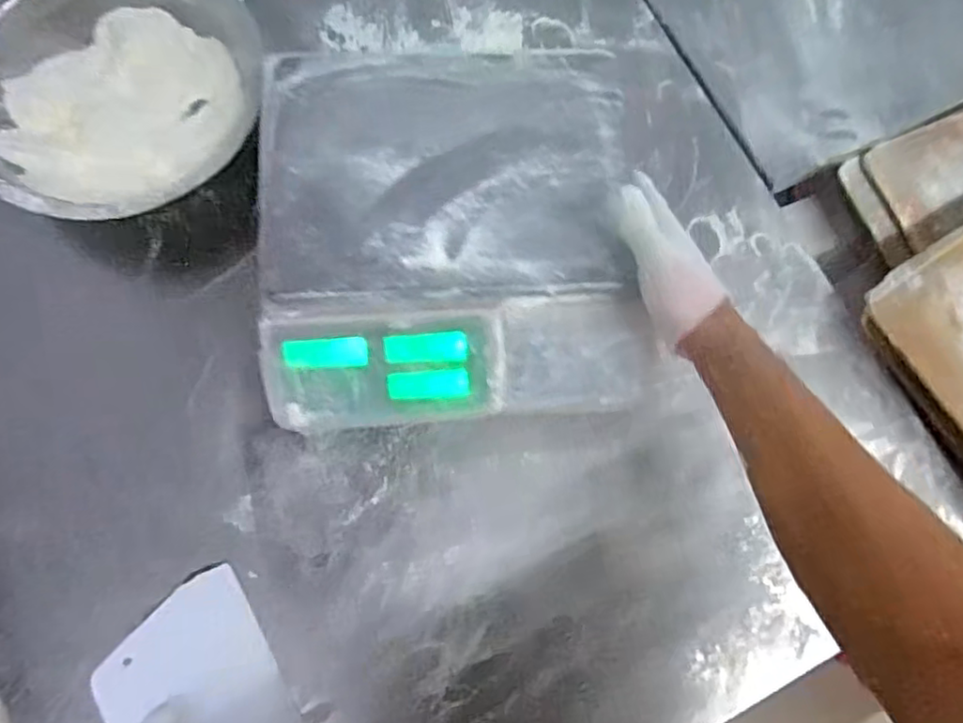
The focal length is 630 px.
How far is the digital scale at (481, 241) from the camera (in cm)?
57.3
